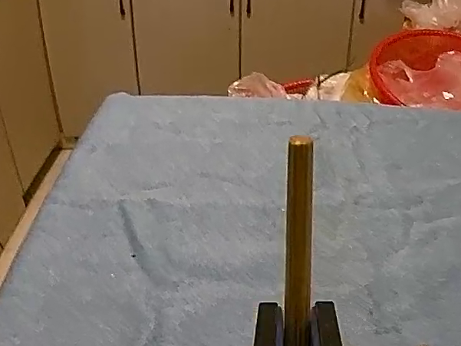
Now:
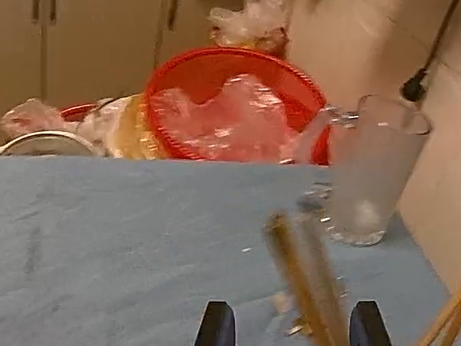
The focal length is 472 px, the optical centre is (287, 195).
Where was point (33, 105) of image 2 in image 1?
[256, 78]
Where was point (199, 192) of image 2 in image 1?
[449, 131]
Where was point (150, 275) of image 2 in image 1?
[427, 184]
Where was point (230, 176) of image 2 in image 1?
out of view
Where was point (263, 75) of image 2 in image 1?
out of view
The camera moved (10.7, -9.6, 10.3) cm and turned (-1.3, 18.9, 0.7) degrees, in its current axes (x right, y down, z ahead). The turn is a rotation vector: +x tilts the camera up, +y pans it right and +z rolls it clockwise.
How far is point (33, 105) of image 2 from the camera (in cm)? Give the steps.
Same point in image 1: (256, 78)
Lens distortion: too large to triangulate
Estimated depth ≈ 81.2 cm
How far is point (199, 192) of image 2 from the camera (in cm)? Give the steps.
Same point in image 1: (449, 131)
Lens distortion: too large to triangulate
Estimated depth ≈ 51.6 cm
